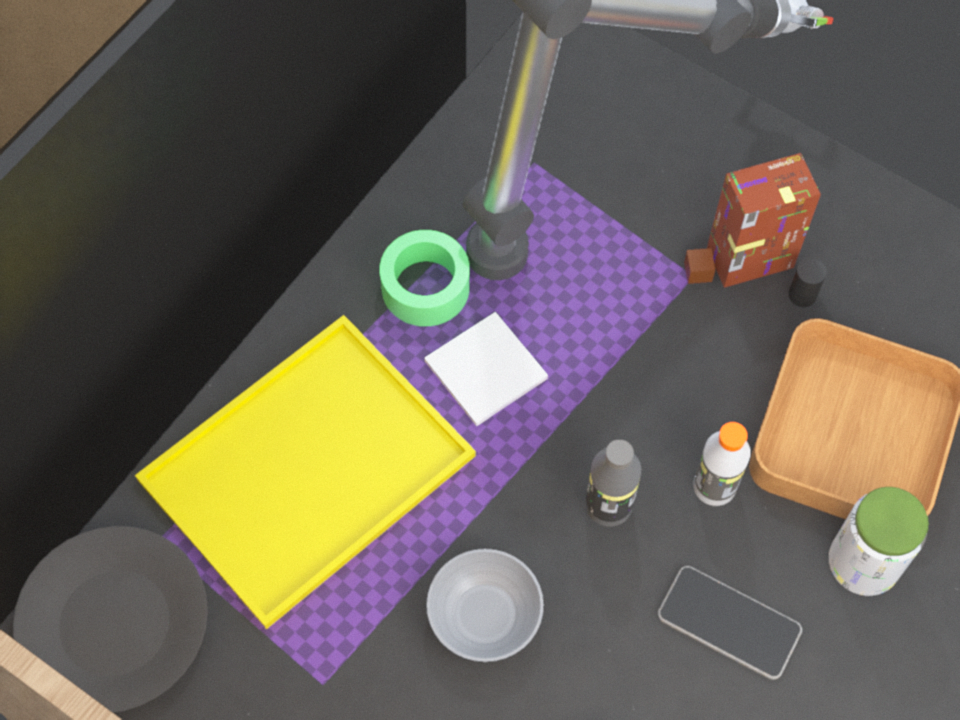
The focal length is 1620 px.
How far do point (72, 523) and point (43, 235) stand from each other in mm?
594

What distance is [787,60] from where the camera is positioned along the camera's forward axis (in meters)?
2.962

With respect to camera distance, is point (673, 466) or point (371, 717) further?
point (673, 466)

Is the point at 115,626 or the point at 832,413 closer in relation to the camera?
the point at 115,626

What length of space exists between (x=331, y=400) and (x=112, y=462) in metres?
0.430

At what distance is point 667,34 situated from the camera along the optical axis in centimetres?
298.7

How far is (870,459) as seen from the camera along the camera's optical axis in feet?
6.336

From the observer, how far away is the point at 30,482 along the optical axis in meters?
2.046

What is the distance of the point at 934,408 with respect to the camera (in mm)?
1961

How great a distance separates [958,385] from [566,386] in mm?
470

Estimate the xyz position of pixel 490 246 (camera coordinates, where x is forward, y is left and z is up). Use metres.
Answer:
(1.994, -0.013, 0.140)

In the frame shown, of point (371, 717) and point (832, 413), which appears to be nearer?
point (371, 717)

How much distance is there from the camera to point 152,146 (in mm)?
1855

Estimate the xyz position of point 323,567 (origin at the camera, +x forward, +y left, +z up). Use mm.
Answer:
(1868, 181, -240)

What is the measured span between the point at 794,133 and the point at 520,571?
719 millimetres

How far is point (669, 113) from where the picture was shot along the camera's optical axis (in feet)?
7.057

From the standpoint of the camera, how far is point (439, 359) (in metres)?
1.978
